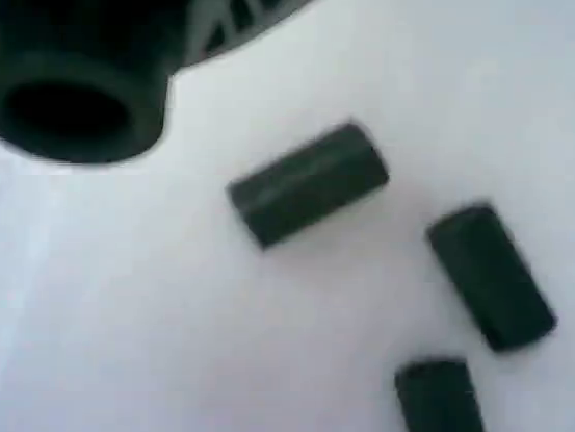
Seen from the camera, the spot at (113, 193) lies at a depth of 26.1 cm.
From the spot at (113, 193) to the spot at (213, 154) it is 5.8 cm.
The distance between the lens and the spot at (416, 203) is 25.4 cm.
In camera coordinates, the spot at (440, 142) has a depth of 25.5 cm.
The z-distance from the camera to the spot at (434, 387) is 23.0 cm.
distance from the spot at (398, 149) to the spot at (434, 387) is roughly 12.4 cm
From where the picture was taken, the spot at (398, 149) is about 25.5 cm away.
In this image, the depth of the spot at (213, 154) is roughly 25.9 cm.
